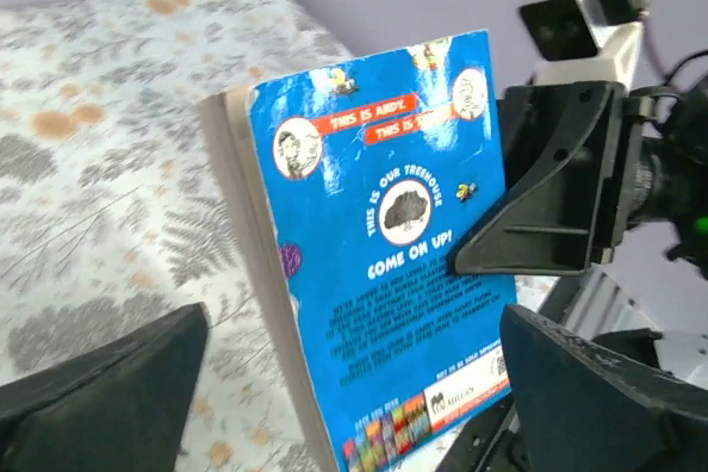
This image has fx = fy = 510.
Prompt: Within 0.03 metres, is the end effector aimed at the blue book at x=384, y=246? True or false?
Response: false

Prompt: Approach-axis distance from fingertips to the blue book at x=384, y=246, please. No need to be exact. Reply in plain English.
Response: I'd say 0.06 metres.

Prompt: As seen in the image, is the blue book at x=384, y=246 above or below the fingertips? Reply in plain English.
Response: In the image, the blue book at x=384, y=246 is above the fingertips.

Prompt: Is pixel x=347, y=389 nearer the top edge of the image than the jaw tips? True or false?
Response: False.

